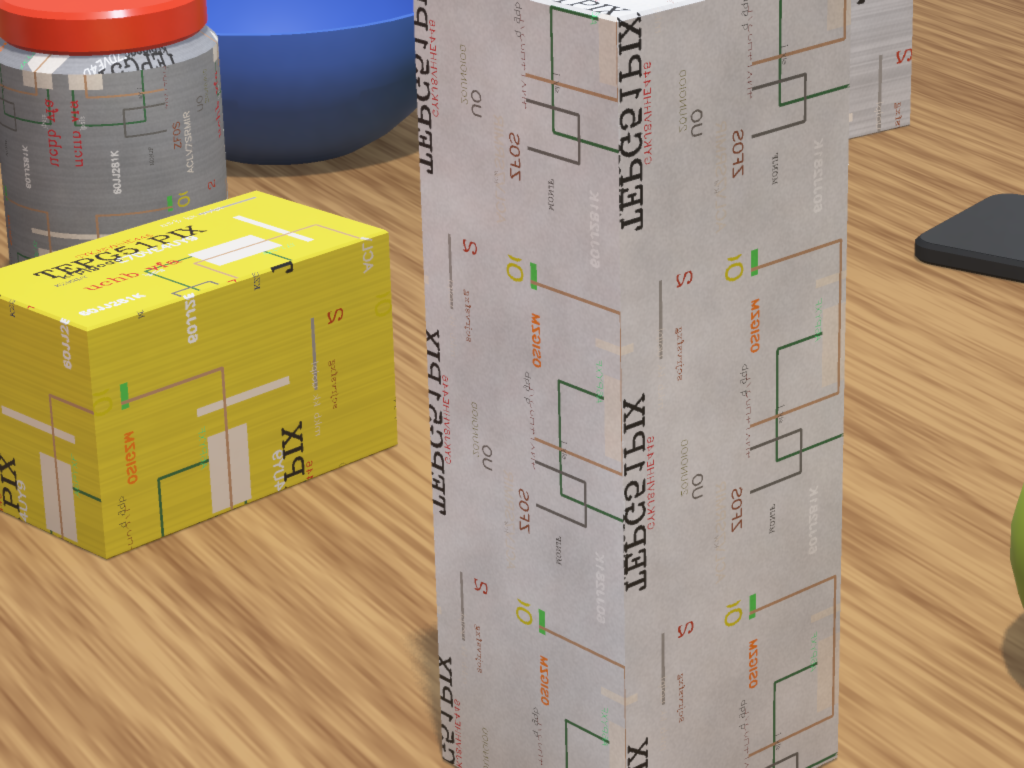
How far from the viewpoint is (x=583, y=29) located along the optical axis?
0.610 m

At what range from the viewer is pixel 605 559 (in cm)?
65.2

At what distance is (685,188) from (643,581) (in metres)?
0.091

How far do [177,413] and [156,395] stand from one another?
1.1 centimetres

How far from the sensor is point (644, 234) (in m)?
0.624

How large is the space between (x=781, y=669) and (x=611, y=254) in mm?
128

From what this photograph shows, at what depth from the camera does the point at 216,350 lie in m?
0.849

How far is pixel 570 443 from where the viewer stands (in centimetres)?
65.0

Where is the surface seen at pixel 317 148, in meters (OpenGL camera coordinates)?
(-0.079, 0.096, -1.181)

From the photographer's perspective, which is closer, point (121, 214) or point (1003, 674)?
point (1003, 674)

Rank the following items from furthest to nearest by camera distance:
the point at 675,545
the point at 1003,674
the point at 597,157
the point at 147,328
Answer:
the point at 147,328, the point at 1003,674, the point at 675,545, the point at 597,157

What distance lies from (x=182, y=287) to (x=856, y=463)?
21.5cm

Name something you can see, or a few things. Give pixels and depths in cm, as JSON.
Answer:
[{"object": "box", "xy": [191, 368], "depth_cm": 84.4}]

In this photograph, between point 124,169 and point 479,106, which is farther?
point 124,169

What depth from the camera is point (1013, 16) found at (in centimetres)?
139.5

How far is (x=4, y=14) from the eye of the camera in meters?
0.981

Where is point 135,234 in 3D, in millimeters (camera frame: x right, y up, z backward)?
(-116, 46, -890)

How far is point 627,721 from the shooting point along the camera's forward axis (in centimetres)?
66.2
